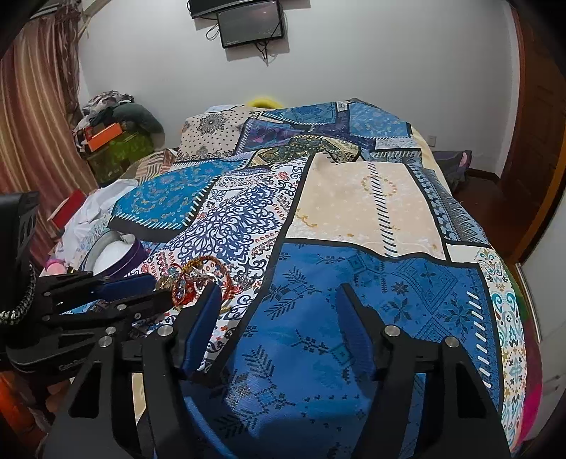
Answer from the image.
I want the depth gap: how far behind point <270, 117> is point <121, 153> in cm? Digits only. 57.2
I want the depth gap: how far behind point <164, 207> is point <161, 77> in cm? Digits only. 83.1
I want the depth gap: how far behind point <216, 346> is point <319, 281> in cm? Digits only. 3.6
Distance of point <446, 131> from camera < 60cm? nope
What's the length of the vector from point <161, 77> to point <319, 281> in cm? Digits only. 184.1
